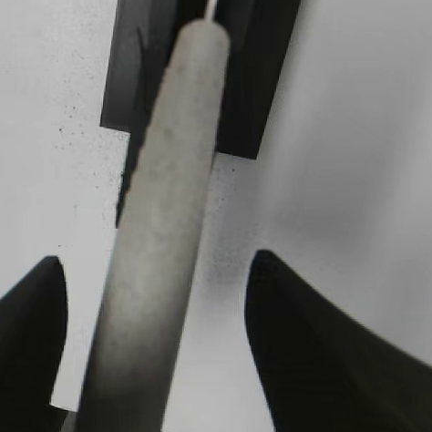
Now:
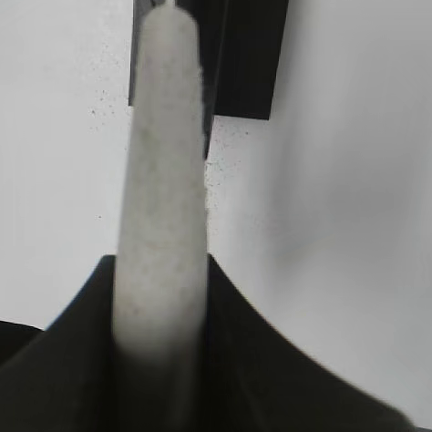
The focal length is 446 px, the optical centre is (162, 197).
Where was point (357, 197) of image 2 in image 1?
[344, 248]
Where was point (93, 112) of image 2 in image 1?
[60, 130]
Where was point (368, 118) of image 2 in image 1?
[365, 167]
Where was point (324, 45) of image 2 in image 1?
[326, 83]
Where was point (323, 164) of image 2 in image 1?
[311, 210]
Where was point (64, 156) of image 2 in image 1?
[23, 175]
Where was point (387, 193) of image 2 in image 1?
[376, 247]
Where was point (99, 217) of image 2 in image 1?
[60, 245]
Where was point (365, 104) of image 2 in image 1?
[364, 151]
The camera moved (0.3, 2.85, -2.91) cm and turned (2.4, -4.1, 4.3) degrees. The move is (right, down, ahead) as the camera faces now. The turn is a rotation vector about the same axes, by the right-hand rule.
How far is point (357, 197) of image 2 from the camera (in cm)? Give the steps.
Same point in image 1: (344, 248)
Lens distortion: small
Without the rotation = (344, 248) rotated by (-2.4, 4.1, -4.3) degrees = (388, 253)
Disparity in y = 253 - 197 = 56 px
Pixels from centre = 253 - 197 = 56 px
Depth = (focal length * move down - pixels from centre * move ahead) / disparity = (446 * 2.85 - 56 * (-2.91)) / 56 = (1271.1 - (-162.96)) / 56 = 1434.06 / 56 = 25.6 cm
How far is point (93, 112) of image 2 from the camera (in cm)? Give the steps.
Same point in image 1: (60, 130)
Lens distortion: small
Without the rotation = (60, 130) rotated by (-2.4, 4.1, -4.3) degrees = (90, 156)
Disparity in y = 156 - 112 = 44 px
Pixels from centre = 156 - 197 = -41 px
Depth = (focal length * move down - pixels from centre * move ahead) / disparity = (446 * 2.85 - (-41) * (-2.91)) / 44 = (1271.1 - 119.31) / 44 = 1151.79 / 44 = 26.2 cm
